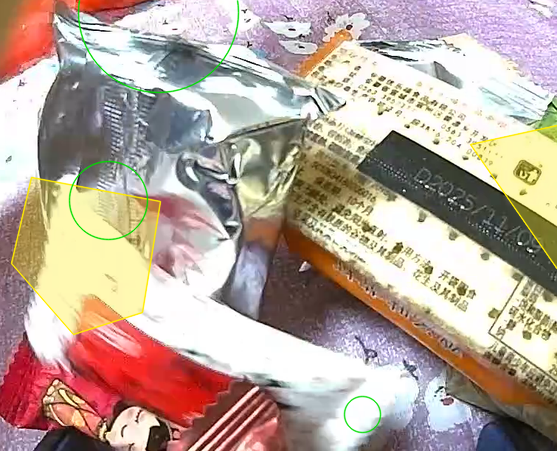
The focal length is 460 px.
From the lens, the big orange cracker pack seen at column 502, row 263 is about 83 mm away.
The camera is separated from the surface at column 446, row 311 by 82 mm.
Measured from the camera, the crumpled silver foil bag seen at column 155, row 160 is 82 mm away.
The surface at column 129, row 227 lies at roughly 89 mm from the camera.
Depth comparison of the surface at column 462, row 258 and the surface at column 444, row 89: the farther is the surface at column 444, row 89.
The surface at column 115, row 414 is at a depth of 97 mm.
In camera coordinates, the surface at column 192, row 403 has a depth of 88 mm.
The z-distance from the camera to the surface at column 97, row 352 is 91 mm.
